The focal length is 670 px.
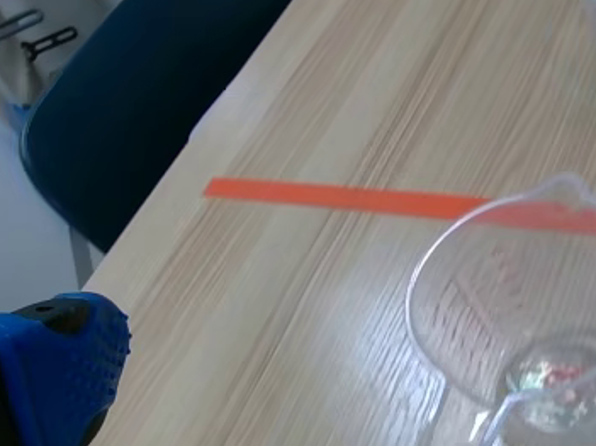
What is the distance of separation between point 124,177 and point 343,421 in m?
0.393

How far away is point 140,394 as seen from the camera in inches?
17.36

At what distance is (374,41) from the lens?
589 millimetres

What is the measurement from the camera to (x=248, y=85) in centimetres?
64.4

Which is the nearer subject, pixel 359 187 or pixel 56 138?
pixel 359 187

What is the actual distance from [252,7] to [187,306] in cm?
39.2

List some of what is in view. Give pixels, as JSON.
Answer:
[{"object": "clear cup", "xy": [539, 331]}]

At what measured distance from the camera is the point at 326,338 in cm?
39.5

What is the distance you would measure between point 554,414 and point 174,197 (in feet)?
1.247

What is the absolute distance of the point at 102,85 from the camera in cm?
67.6

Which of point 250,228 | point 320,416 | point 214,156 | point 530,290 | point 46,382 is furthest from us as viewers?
point 214,156

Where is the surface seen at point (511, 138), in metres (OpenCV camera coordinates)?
(0.138, -0.054, 0.430)

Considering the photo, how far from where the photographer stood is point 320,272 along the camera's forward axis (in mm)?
434

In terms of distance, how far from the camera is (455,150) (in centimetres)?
44.9

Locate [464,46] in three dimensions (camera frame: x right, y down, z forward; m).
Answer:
(0.128, -0.135, 0.520)

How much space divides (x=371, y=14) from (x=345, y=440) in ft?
1.351

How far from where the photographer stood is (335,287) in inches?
16.52

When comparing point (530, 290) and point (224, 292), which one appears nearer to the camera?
point (530, 290)
